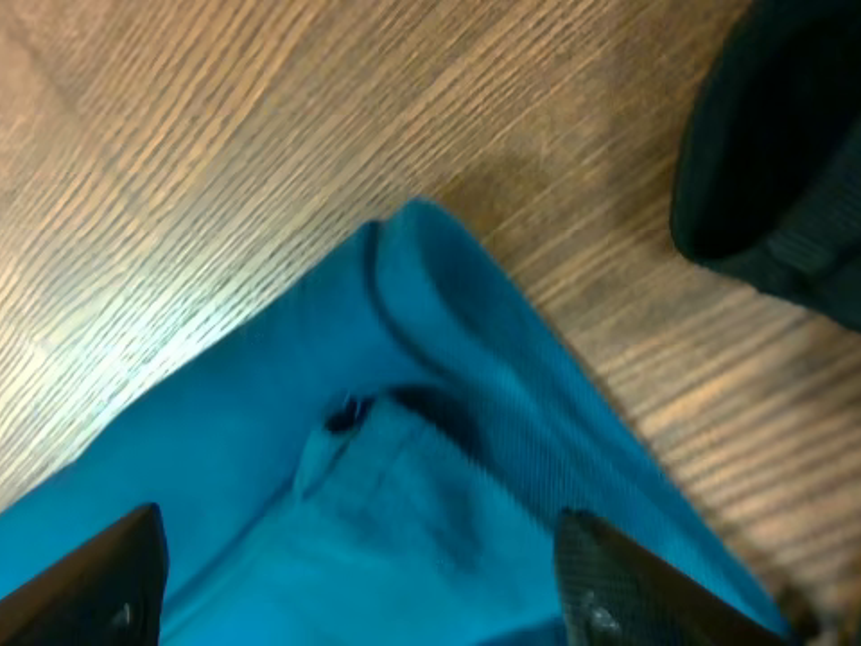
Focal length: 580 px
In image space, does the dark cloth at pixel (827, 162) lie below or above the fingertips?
above
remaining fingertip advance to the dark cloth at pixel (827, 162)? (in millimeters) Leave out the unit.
25
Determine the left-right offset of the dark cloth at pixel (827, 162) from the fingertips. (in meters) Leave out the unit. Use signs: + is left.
-0.074
